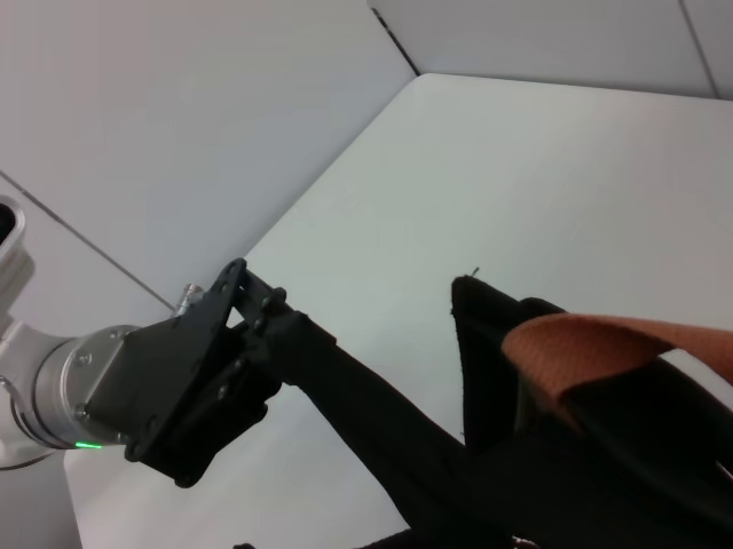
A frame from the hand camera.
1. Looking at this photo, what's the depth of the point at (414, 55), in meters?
approximately 0.847m
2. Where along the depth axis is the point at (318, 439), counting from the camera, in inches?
approximately 21.0in
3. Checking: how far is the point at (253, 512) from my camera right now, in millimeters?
approximately 524mm
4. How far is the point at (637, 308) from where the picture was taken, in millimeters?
approximately 435mm
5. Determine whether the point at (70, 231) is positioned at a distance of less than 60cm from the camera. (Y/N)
N
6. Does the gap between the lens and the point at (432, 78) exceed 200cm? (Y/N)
N
